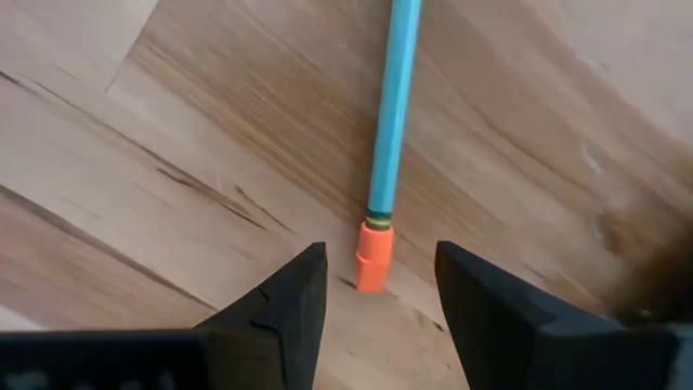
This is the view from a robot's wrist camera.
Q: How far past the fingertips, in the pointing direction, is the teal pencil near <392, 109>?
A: approx. 1.5 centimeters
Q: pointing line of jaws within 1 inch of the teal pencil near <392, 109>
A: no
